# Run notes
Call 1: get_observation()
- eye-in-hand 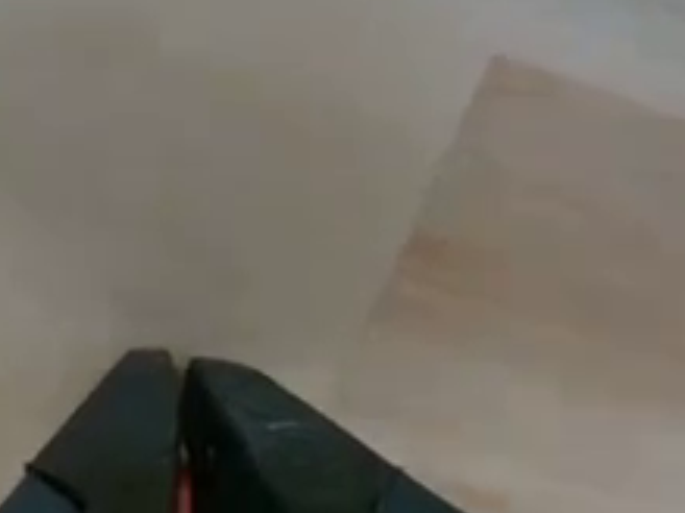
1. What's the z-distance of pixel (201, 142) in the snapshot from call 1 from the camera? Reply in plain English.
Maybe 4.0 inches.
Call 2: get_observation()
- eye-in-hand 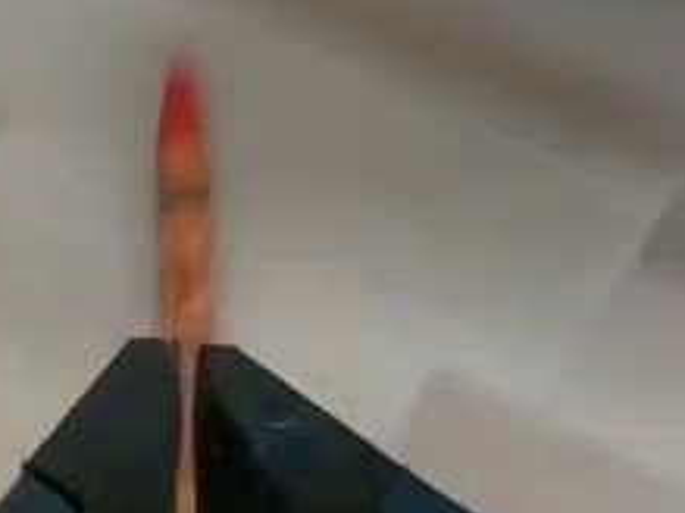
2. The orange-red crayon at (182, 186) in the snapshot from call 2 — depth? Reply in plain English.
Maybe 6.9 inches.
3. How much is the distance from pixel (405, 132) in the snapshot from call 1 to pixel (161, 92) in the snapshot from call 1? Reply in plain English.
It's about 1.0 inches.
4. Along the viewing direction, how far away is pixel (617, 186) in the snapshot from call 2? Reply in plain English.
Around 7.0 inches.
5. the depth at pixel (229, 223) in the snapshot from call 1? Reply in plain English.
Maybe 4.1 inches.
